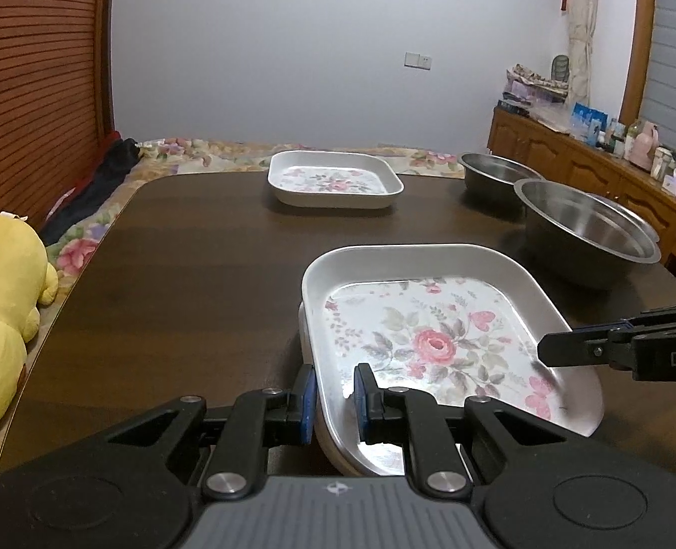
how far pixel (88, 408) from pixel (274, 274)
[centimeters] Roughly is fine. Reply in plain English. A straight line from pixel (88, 408) to pixel (274, 274) would be 16 centimeters long.
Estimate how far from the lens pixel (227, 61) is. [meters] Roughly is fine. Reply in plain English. Pixel (227, 61) lies at roughly 1.78 meters from the camera.
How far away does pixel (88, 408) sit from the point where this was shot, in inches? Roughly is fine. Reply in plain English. The depth of pixel (88, 408) is 6 inches.
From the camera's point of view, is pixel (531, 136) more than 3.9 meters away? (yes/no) No.
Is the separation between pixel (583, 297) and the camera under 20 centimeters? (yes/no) No.
